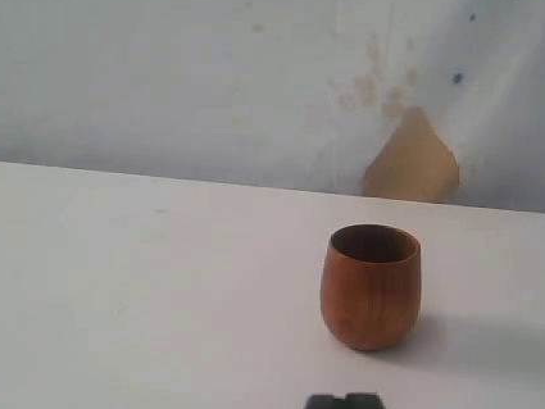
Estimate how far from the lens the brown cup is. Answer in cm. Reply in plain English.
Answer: The brown cup appears at a camera distance of 42.2 cm.
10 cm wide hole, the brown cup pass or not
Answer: yes
